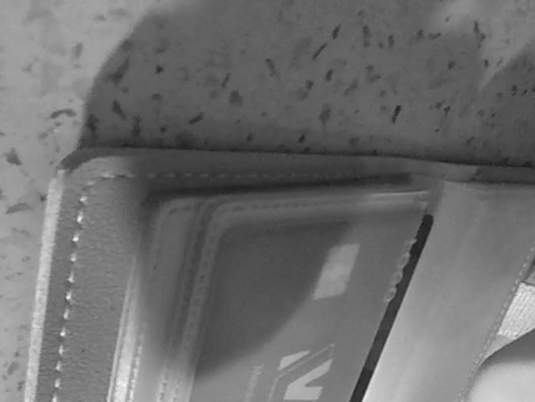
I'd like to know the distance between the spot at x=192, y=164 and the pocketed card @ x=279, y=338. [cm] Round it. 4 cm
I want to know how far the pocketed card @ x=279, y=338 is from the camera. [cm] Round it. 10 cm
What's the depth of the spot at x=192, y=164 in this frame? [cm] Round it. 8 cm
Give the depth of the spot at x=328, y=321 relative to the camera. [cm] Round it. 11 cm
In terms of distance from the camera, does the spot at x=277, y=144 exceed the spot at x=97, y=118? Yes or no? Yes
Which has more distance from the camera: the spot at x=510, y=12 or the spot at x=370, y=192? The spot at x=510, y=12
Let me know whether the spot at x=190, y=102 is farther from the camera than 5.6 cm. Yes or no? Yes
